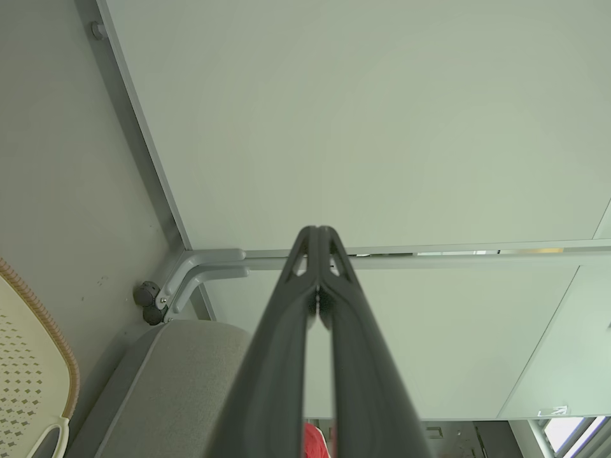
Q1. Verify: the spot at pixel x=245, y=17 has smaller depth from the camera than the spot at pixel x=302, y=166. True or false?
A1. true

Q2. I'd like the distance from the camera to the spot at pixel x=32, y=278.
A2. 51.5 cm

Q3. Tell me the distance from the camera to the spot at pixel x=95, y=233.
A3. 65.4 cm

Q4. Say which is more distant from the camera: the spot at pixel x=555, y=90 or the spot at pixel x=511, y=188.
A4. the spot at pixel x=511, y=188

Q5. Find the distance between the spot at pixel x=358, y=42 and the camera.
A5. 58.9 cm

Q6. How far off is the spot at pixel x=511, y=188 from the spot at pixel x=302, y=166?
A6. 51.5 cm

